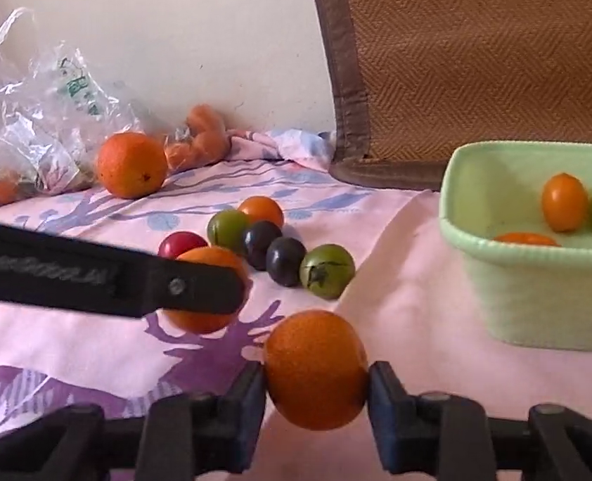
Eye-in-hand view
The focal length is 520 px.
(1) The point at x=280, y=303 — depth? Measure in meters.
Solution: Approximately 0.268 meters.
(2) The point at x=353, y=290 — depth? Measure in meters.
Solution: Approximately 0.258 meters.
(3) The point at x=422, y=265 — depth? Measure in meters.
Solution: Approximately 0.283 meters.
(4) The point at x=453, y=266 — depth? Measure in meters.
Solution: Approximately 0.277 meters.
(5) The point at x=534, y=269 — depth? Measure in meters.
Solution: Approximately 0.178 meters.
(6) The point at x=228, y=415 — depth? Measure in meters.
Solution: Approximately 0.097 meters.
